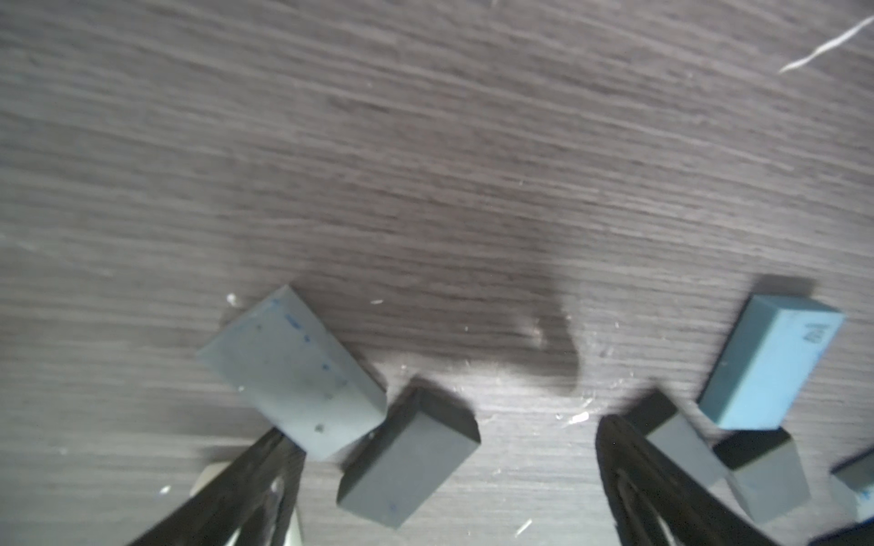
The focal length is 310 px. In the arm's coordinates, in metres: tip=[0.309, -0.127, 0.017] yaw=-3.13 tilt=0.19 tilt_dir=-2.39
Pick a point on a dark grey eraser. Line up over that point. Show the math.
Dark grey eraser: pixel (408, 457)
Going straight down, the gripper lands at: (444, 435)
Offset right in the image ≈ -0.012 m
Offset up in the image ≈ -0.003 m
Image right, in the arm's axes = (cos(yaw), sin(yaw)) = (cos(-3.13), sin(-3.13)) = (-1.000, -0.012)
Image up, in the arm's axes = (-sin(yaw), cos(yaw)) = (0.012, -1.000)
Move = offset right × image right + offset up × image up = -0.012 × (-1.000, -0.012) + (-0.003) × (0.012, -1.000) = (0.012, 0.003) m
Target = tip + move = (0.309, -0.127) + (0.012, 0.003) = (0.321, -0.124) m
Distance to move = √(0.012² + 0.003²) = 0.012 m
Lined up before the move (within 0.02 m)? 0.012 < 0.02, so yes
